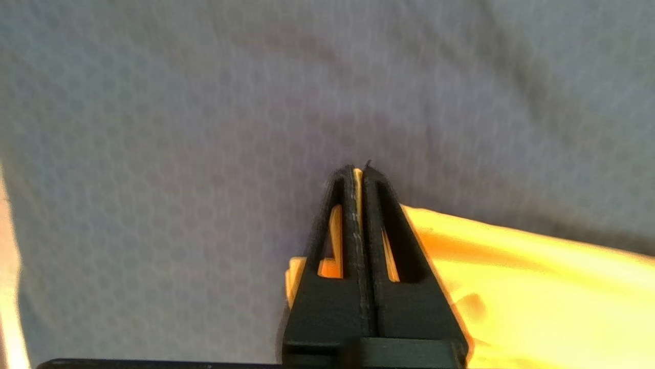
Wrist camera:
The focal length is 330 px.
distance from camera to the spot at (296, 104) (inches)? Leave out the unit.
4.8
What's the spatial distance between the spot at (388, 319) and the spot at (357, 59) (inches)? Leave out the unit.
3.5
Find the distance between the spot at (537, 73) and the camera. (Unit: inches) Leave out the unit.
4.6
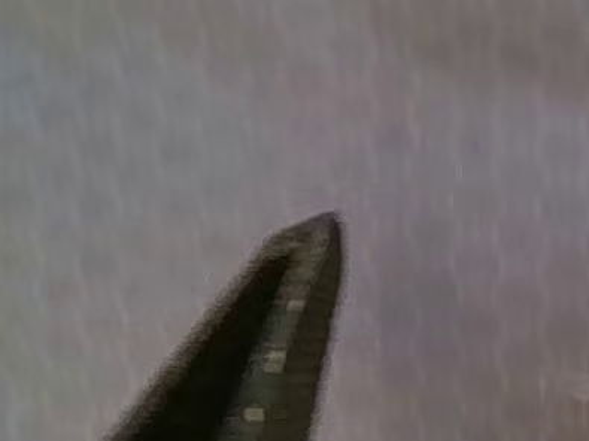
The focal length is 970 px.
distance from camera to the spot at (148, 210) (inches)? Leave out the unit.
6.2
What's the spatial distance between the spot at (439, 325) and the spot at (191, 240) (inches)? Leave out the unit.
1.6
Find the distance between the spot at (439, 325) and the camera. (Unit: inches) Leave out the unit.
5.7
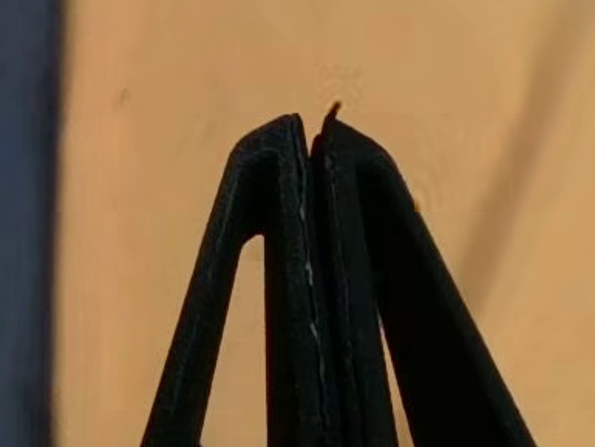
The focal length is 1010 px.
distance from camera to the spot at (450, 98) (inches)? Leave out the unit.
11.5
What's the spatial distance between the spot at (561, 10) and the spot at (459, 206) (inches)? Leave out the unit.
2.8
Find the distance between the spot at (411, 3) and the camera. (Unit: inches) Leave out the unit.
11.4
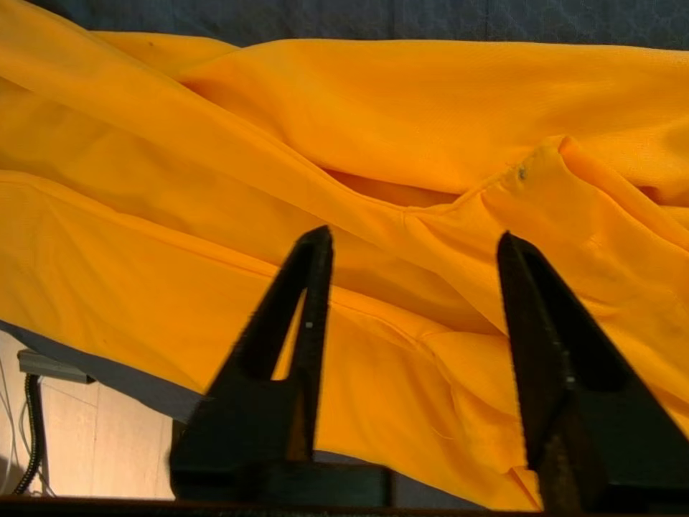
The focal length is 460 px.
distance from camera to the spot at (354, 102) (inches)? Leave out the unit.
7.9
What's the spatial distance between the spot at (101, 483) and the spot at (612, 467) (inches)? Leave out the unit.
52.5
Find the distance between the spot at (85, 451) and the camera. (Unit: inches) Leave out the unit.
44.6
